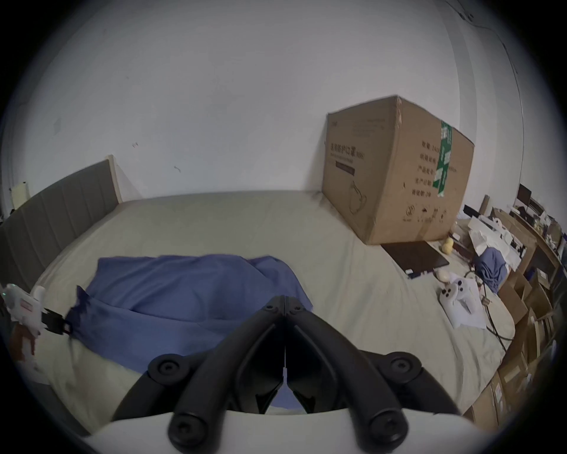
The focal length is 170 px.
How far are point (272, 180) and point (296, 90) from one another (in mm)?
566

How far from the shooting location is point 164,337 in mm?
223

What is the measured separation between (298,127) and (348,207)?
1.820 ft

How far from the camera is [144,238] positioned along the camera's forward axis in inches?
19.64

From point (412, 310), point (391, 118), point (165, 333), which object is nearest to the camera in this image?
point (165, 333)

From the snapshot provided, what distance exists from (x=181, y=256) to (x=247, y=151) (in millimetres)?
706

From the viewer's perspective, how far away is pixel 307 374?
6.6 cm

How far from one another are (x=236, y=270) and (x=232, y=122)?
2.747 ft

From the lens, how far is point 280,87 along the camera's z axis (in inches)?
28.57

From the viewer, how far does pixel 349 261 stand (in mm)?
452

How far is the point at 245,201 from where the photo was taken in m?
0.84

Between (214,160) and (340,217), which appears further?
(214,160)

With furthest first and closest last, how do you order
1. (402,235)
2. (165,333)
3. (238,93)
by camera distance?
(238,93), (402,235), (165,333)

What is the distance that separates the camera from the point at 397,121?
33.3 cm

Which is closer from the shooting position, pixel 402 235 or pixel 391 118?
pixel 391 118

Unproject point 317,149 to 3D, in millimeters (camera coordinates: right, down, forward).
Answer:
(204, -468, 932)

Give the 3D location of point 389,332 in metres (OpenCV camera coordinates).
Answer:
(0.215, 0.213, 0.253)

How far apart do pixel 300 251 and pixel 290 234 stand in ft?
0.33

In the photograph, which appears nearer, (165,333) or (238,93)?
(165,333)

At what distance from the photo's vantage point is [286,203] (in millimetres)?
833

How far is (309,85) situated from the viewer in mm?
726

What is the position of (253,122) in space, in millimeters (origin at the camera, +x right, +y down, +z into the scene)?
(-165, -591, 819)

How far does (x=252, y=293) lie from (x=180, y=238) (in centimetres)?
35.9
